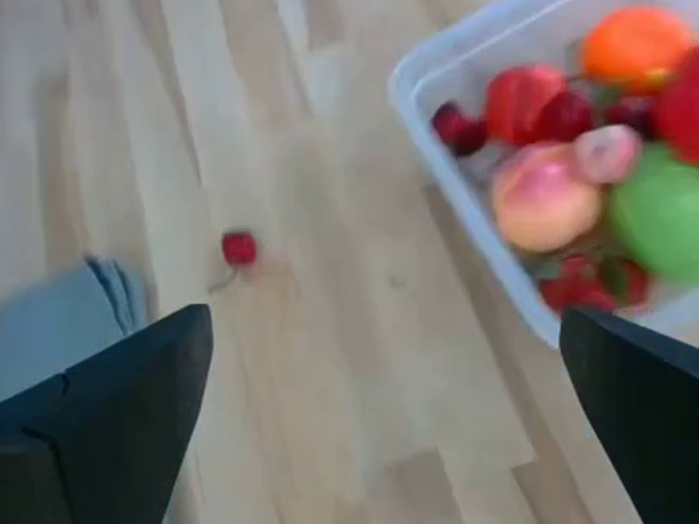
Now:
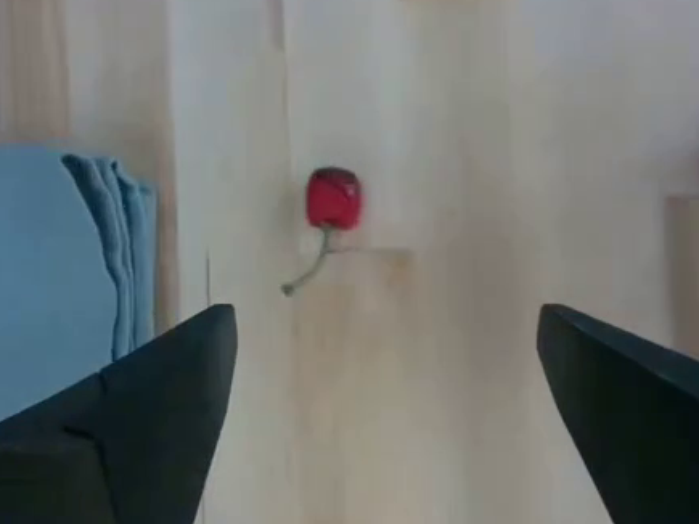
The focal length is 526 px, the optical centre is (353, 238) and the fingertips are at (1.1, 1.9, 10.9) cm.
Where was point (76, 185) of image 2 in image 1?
[94, 275]
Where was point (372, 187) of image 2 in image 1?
[261, 236]
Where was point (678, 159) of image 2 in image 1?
[412, 171]
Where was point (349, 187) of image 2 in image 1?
[247, 237]
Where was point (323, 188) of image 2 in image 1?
[232, 241]
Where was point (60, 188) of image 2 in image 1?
[84, 283]
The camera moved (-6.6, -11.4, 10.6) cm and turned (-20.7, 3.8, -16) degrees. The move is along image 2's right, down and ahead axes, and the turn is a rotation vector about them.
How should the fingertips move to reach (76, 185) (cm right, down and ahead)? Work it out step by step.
Same point in image 1: (94, 275)
Lens distortion: small
With the camera's turn undone = (94, 275) rotated by (20.7, -3.8, 16) degrees = (57, -8)
Shift in y = -8 - 185 = -193 px
Pixels from centre = -8 - 238 = -246 px
Depth = (focal length · move down - pixels from centre · move ahead) / shift = (526 · (-11.4) - (-246) · 10.6) / (-193) = (-5996.4 - (-2607.6)) / (-193) = -3388.8 / (-193) = 17.6 cm
Right of the camera = (x - centre x) · depth / focal length = (76 - 353) · 17.6 / 526 = -9.3 cm
Down from the camera = (y - centre y) · depth / focal length = (185 - 238) · 17.6 / 526 = -1.8 cm
Offset = (right, down, depth) - fingertips = (-9.3, -1.8, 17.6) - (1.1, 1.9, 10.9) = (-10.4, -3.7, 6.7) cm
Between the fingers? no
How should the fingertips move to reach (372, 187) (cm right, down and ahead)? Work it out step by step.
Same point in image 1: (261, 236)
Lens distortion: small
With the camera's turn undone = (261, 236) rotated by (20.7, -3.8, 16) degrees = (249, 4)
Shift in y = 4 - 187 = -183 px
Pixels from centre = 4 - 238 = -234 px
Depth = (focal length · move down - pixels from centre · move ahead) / shift = (526 · (-11.4) - (-234) · 10.6) / (-183) = (-5996.4 - (-2480.4)) / (-183) = -3516 / (-183) = 19.2 cm
Right of the camera = (x - centre x) · depth / focal length = (372 - 353) · 19.2 / 526 = 0.7 cm
Down from the camera = (y - centre y) · depth / focal length = (187 - 238) · 19.2 / 526 = -1.9 cm
Offset = (right, down, depth) - fingertips = (0.7, -1.9, 19.2) - (1.1, 1.9, 10.9) = (-0.4, -3.8, 8.3) cm
Between the fingers? no
